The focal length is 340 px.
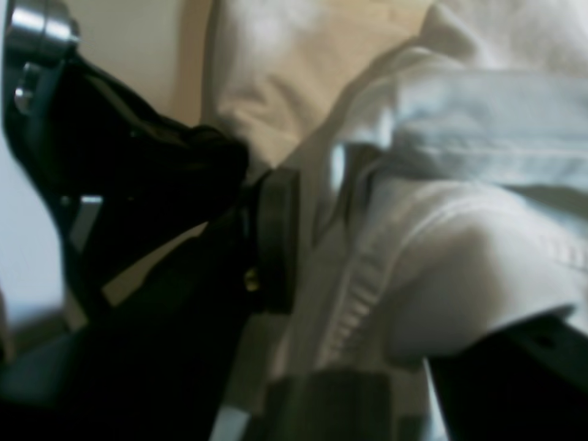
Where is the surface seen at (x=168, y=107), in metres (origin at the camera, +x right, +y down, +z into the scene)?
(-0.061, -0.056, 0.174)

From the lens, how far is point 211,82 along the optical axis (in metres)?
0.170

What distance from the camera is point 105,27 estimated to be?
0.170 m

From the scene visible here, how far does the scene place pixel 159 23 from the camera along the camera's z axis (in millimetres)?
178

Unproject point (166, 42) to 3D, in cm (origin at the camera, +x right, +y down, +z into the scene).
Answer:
(-6.4, -9.0, 17.8)

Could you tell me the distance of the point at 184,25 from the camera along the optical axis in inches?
7.15

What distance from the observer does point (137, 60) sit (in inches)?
6.80

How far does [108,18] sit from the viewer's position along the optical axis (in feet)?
0.561

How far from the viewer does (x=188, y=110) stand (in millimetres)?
173

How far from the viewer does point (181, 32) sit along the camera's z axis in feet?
0.594

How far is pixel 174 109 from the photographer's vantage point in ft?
0.573
